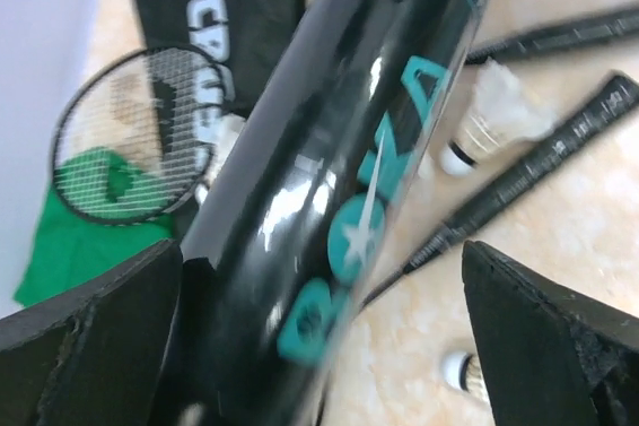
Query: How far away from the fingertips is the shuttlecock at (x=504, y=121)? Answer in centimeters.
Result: 23.1 centimeters
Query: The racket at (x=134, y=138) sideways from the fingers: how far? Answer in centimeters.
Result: Left by 19.7 centimeters
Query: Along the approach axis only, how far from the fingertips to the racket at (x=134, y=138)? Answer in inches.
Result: 11.6 inches
